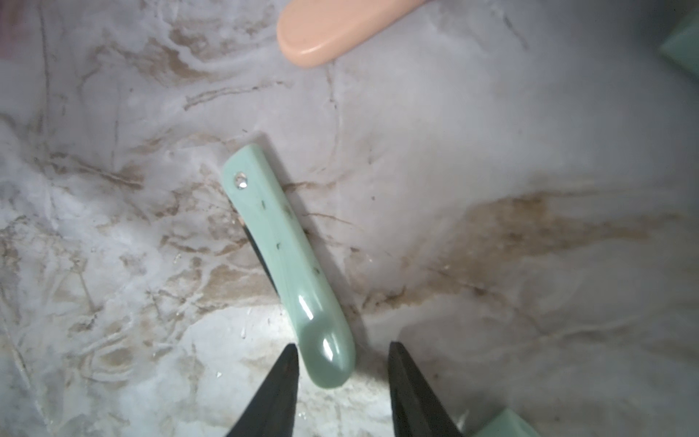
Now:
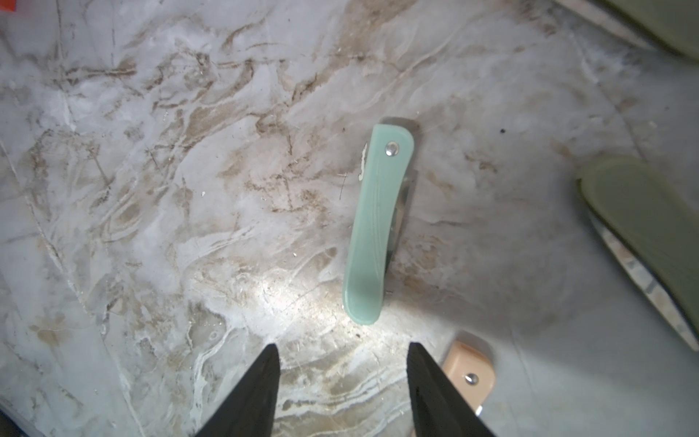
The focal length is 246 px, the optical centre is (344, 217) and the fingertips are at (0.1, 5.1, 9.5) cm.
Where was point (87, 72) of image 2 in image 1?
[79, 164]
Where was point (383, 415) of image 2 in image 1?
out of view
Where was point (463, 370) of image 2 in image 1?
out of view
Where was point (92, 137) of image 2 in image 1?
[78, 247]
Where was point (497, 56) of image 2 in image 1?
out of view
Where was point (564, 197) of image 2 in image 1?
out of view
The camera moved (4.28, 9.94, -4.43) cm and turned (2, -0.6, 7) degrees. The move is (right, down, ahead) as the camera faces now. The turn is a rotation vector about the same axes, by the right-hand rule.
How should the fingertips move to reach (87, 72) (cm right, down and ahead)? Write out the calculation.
In image 1: (79, 164)
Lens distortion: small
Corrected for the turn = (79, 164) rotated by (-2, 0.6, -7) degrees = (82, 205)
Shift in y = 205 - 72 = 133 px
Pixels from centre = 205 - 217 = -12 px
Depth = (focal length * move down - pixels from centre * move ahead) / shift = (246 * 9.94 - (-12) * (-4.43)) / 133 = (2445.24 - 53.16) / 133 = 2392.08 / 133 = 18.0 cm
Right of the camera ≈ -18.8 cm
Down from the camera ≈ -9.9 cm
From the fingertips = (right, down, depth) - fingertips = (-18.8, -9.9, 18.0) - (0.1, 5.1, 9.5) = (-18.9, -15.0, 8.5) cm
Between the fingers? no
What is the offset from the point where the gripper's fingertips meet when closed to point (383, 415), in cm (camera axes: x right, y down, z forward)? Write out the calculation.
In image 1: out of view, so can't triangulate
Depth ≈ 13.9 cm
Right of the camera ≈ 2.3 cm
Down from the camera ≈ 10.5 cm
From the fingertips = (right, down, depth) - fingertips = (2.3, 10.5, 13.9) - (0.1, 5.1, 9.5) = (2.2, 5.4, 4.4) cm
Between the fingers? no
